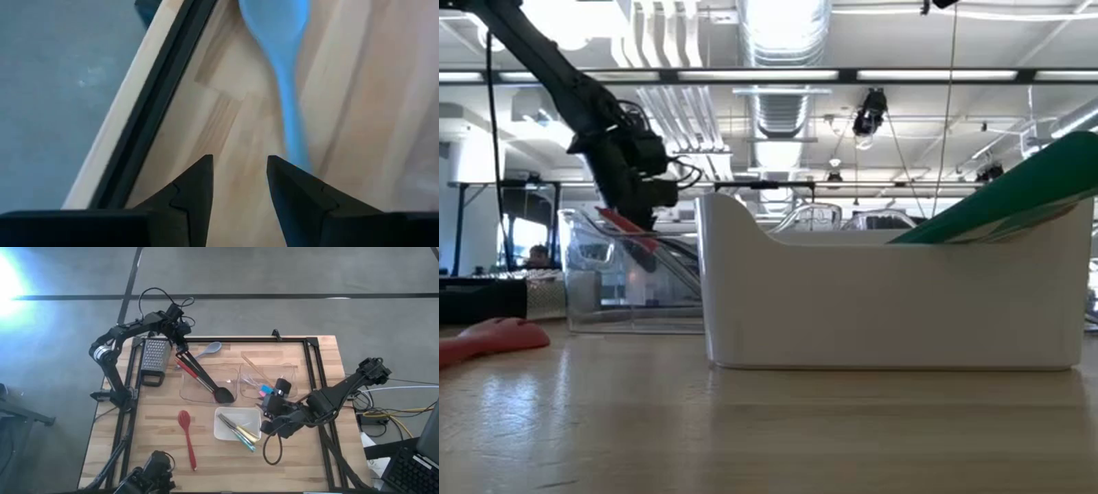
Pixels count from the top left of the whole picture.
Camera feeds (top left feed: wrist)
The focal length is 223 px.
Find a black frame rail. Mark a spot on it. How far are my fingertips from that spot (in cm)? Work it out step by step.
Where the fingertips would meet: pixel (242, 164), depth ≈ 11.0 cm
Black frame rail: pixel (154, 102), depth ≈ 16.2 cm
Ahead = object depth − fingertip depth = 16.2 − 11.0 = 5.2 cm
Right of the fingertips ≈ -5.9 cm
Down from the fingertips ≈ -3.5 cm
Distance = √(ahead² + right² + down²) = √(5.2² + (-5.9)² + (-3.5)²) = 8.6 cm
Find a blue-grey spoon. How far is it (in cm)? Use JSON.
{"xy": [281, 81], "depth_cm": 17.0}
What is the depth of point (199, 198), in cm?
7.1
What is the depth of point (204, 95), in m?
0.180
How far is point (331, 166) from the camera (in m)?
0.184
